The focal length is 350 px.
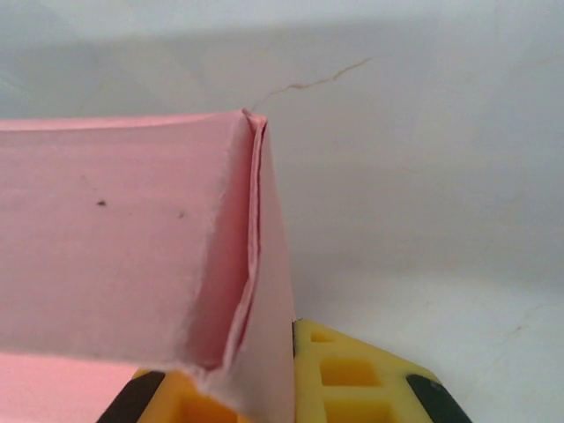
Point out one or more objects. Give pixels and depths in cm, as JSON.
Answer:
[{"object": "thin crack", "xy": [304, 86], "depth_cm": 20.0}]

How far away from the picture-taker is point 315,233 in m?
0.181

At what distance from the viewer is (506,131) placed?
165mm

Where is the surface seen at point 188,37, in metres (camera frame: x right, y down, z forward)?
(-0.062, -0.117, 0.232)

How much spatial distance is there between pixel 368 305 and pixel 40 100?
275 millimetres

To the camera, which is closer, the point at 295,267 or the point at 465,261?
the point at 465,261

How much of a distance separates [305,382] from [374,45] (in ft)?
0.614

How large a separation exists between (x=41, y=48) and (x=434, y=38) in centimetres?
28.7

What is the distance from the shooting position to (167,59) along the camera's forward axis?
233 mm

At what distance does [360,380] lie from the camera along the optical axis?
0.235ft

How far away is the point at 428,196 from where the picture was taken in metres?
0.169

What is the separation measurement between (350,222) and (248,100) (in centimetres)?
9.6

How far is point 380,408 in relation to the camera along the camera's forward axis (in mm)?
59

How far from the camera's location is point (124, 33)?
249 millimetres

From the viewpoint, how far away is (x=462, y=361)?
151 mm

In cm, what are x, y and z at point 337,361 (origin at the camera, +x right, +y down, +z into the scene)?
(1.2, 3.1, 7.1)

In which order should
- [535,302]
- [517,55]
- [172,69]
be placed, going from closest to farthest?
[535,302] < [517,55] < [172,69]

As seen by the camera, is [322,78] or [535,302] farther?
[322,78]
